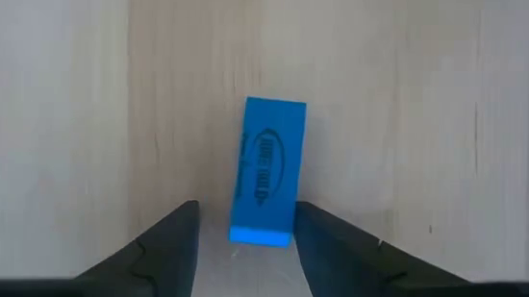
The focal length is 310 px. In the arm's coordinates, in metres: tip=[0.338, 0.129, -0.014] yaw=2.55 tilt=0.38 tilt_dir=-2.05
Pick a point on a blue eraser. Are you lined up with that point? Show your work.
Blue eraser: at (266, 172)
Where the gripper would land: (252, 219)
Offset right in the image: about 0.003 m
Offset up in the image: about 0.017 m
Image right, in the arm's axes = (cos(yaw), sin(yaw)) = (cos(2.55), sin(2.55)) = (-0.830, 0.558)
Image up, in the arm's axes = (-sin(yaw), cos(yaw)) = (-0.558, -0.830)
Move = offset right * image right + offset up * image up = 0.003 * (-0.830, 0.558) + 0.017 * (-0.558, -0.830) = (-0.012, -0.012) m
Target = tip + move = (0.338, 0.129) + (-0.012, -0.012) = (0.326, 0.117) m
Length of the move = sqrt((-0.012)^2 + (-0.012)^2) = 0.017 m
Lined up (within 0.02 m)? 0.017 < 0.02, so yes
